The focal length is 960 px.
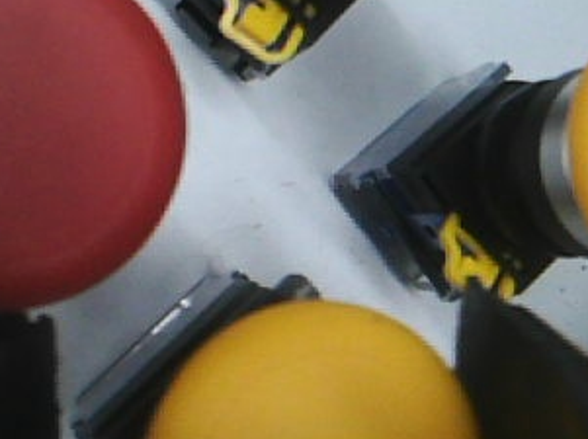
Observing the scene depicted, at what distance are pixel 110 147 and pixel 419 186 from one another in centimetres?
7.4

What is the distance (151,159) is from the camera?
100mm

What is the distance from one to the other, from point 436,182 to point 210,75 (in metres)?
0.05

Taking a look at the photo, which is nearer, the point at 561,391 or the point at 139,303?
the point at 561,391

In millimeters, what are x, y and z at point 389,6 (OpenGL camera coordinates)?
(20, 44, -196)

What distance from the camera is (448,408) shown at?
0.361 feet

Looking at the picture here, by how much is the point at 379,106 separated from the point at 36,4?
4.21 inches

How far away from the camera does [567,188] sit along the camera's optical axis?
13.0cm

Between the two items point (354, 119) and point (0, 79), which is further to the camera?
point (354, 119)

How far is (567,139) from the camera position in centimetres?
12.5

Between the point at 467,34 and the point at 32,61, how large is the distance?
12.5 cm

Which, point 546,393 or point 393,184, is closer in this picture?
point 546,393

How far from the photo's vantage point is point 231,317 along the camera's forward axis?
0.15m

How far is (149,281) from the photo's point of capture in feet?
0.58

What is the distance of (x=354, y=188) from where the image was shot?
180mm

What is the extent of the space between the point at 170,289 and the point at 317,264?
29 millimetres

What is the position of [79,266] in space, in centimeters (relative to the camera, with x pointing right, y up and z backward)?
(-2.2, -0.5, -9.8)

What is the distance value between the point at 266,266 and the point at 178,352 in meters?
0.04

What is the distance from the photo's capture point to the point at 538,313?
8.06 inches

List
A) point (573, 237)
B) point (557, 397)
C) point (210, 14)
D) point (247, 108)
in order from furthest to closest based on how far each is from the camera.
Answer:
point (247, 108) > point (210, 14) > point (573, 237) > point (557, 397)

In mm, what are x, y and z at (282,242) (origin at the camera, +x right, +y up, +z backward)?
(-2, -4, -185)

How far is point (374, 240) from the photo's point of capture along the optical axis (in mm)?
191

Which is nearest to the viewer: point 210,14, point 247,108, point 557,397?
point 557,397
